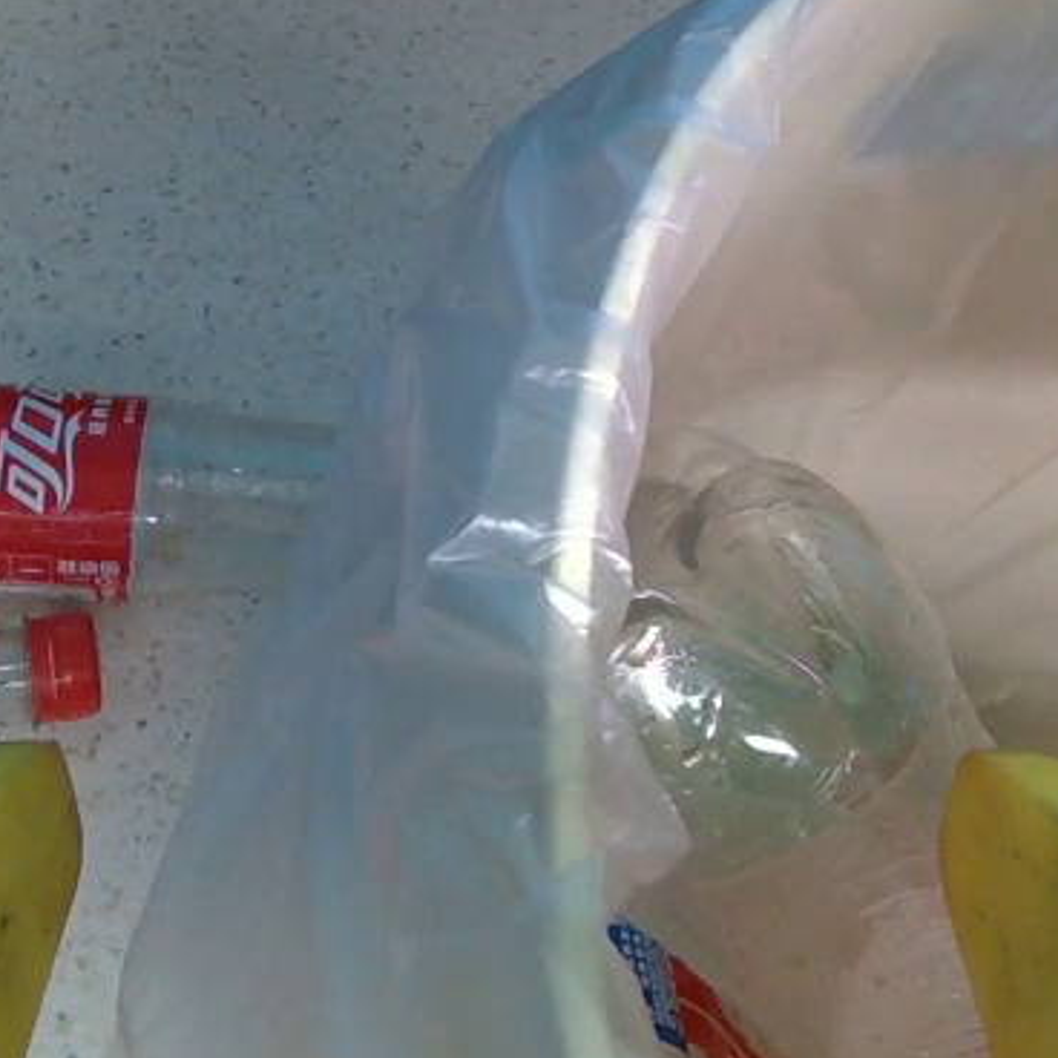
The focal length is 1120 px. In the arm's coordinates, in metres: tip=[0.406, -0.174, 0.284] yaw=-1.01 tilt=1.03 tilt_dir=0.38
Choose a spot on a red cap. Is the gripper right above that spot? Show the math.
Red cap: pixel (61, 642)
Where the gripper would land: (244, 973)
Gap right in the image ≈ -0.062 m
Gap up in the image ≈ 0.079 m
Image right, in the arm's axes = (cos(yaw), sin(yaw)) = (cos(-1.01), sin(-1.01)) = (0.532, -0.847)
Image up, in the arm's axes = (-sin(yaw), cos(yaw)) = (0.847, 0.532)
Move = gap right × image right + gap up × image up = -0.062 × (0.532, -0.847) + 0.079 × (0.847, 0.532) = (0.034, 0.095) m
Goal = tip + move = (0.406, -0.174) + (0.034, 0.095) = (0.440, -0.079) m
Length of the move = √(0.034² + 0.095²) = 0.101 m
Lined up (within 0.02 m)? 0.101 ≥ 0.02, so no
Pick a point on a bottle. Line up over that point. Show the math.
Bottle: pixel (10, 487)
Where the gripper would land: (244, 973)
Gap right in the image ≈ -0.082 m
Gap up in the image ≈ 0.114 m
Image right, in the arm's axes = (cos(yaw), sin(yaw)) = (cos(-1.01), sin(-1.01)) = (0.532, -0.847)
Image up, in the arm's axes = (-sin(yaw), cos(yaw)) = (0.847, 0.532)
Move = gap right × image right + gap up × image up = -0.082 × (0.532, -0.847) + 0.114 × (0.847, 0.532) = (0.053, 0.130) m
Goal = tip + move = (0.406, -0.174) + (0.053, 0.130) = (0.459, -0.044) m
Length of the move = √(0.053² + 0.130²) = 0.140 m
Lined up to begin with (within 0.02 m)? 0.140 ≥ 0.02, so no
